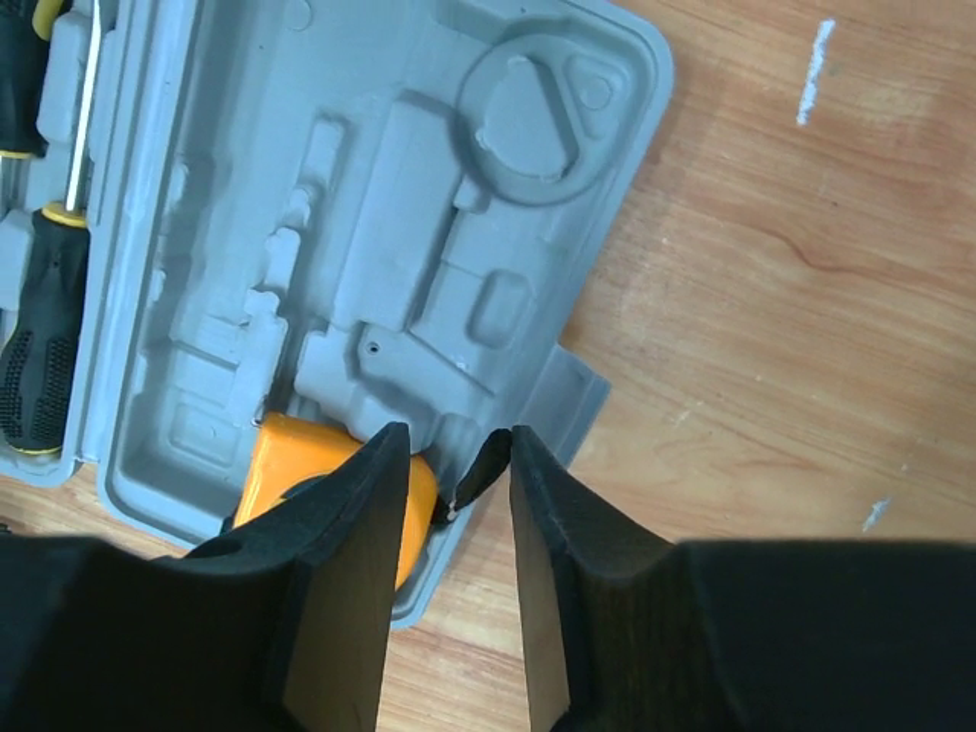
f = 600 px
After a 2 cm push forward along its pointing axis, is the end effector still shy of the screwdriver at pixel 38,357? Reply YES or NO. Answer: YES
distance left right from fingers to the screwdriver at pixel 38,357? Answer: 5.2 in left
